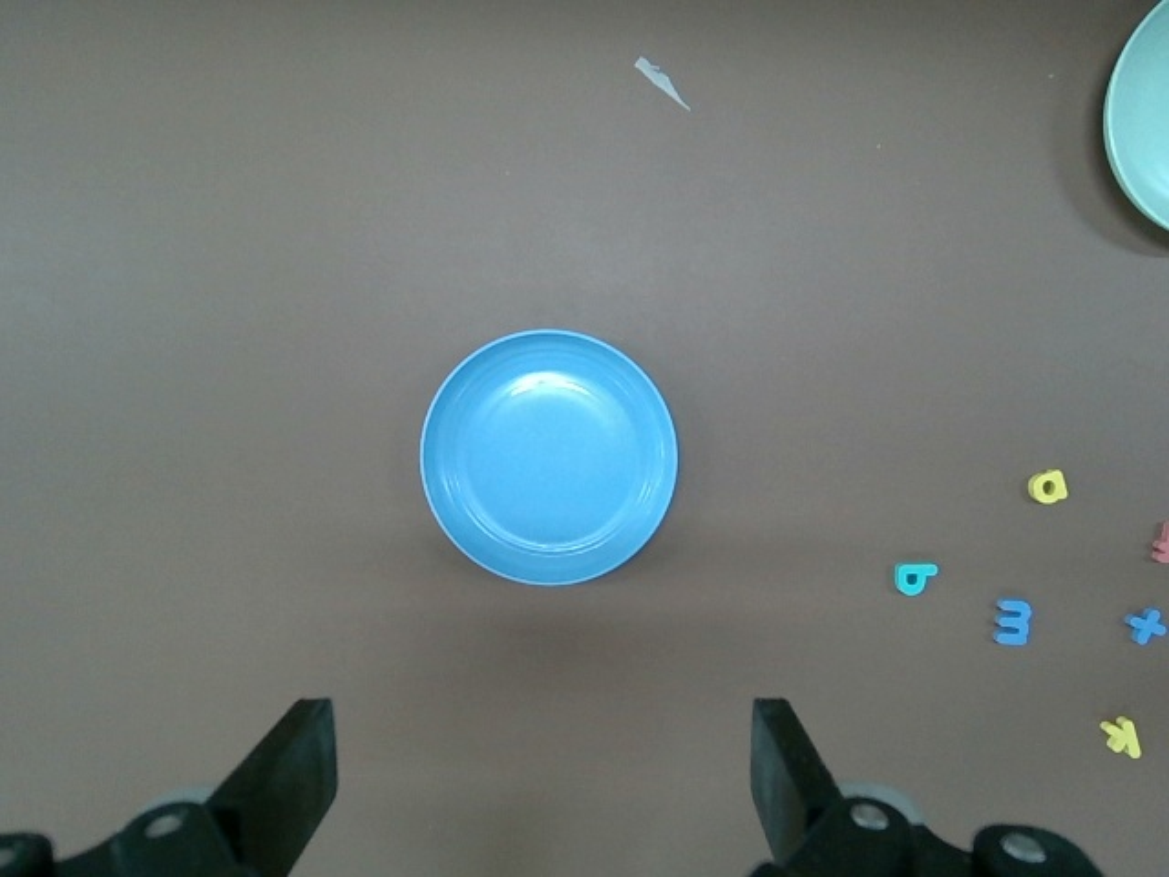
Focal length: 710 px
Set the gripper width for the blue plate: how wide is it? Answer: The real width of the blue plate is roughly 0.198 metres.
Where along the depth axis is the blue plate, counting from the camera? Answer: From the lens, the blue plate is about 0.561 metres away.
